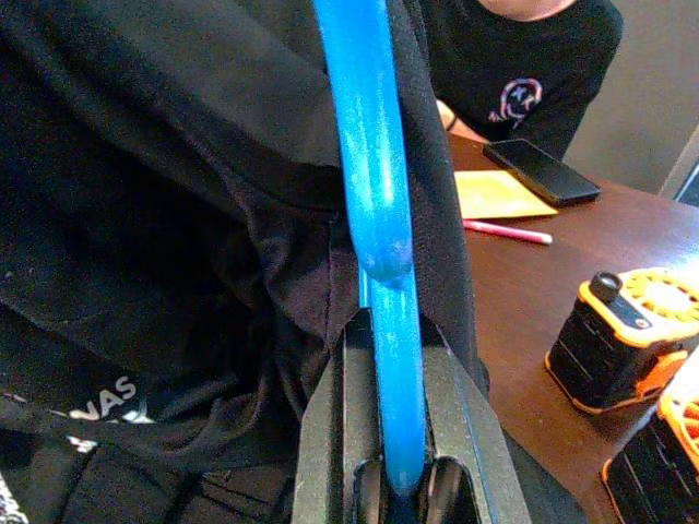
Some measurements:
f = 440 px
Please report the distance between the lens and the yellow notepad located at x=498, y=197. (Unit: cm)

58.1 centimeters.

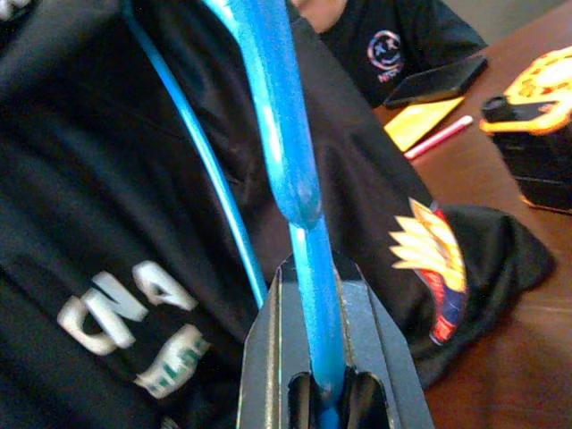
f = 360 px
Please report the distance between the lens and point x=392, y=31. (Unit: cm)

79.5 centimeters.

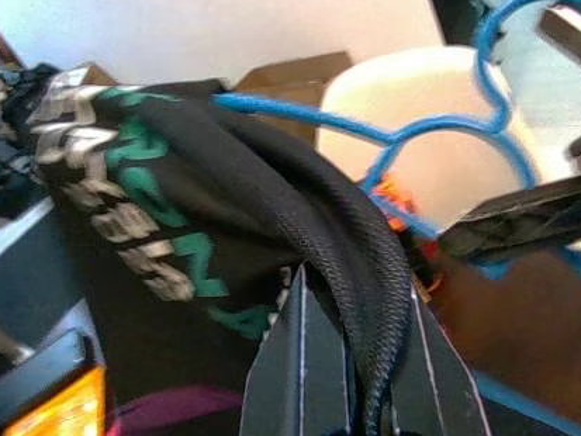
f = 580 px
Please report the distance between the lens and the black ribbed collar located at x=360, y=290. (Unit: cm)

8.1 centimeters.

